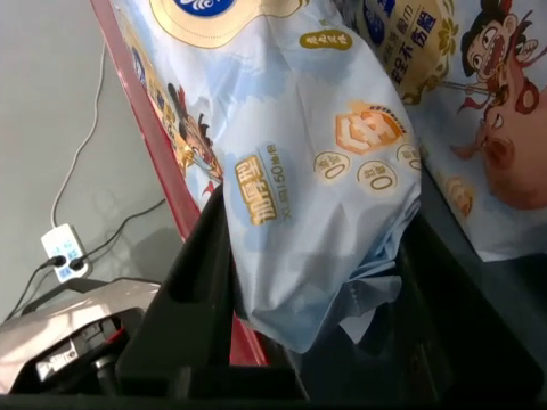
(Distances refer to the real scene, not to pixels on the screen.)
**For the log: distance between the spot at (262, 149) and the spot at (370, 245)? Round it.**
I'd say 4 cm.

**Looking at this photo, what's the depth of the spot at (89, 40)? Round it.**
Depth: 145 cm.

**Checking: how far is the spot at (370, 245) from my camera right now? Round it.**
It's 9 cm away.

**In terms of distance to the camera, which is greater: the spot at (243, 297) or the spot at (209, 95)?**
Probably the spot at (209, 95).

